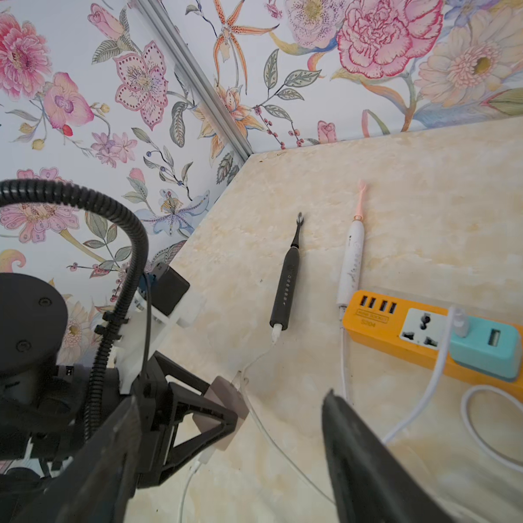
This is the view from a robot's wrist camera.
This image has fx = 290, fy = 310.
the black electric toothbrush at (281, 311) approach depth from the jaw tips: 0.27m.
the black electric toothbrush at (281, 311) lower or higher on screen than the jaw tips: Higher.
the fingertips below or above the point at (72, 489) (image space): Above.
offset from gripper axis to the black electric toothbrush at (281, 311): 0.07m right; 0.16m down.
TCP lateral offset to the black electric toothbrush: 0.07m right.
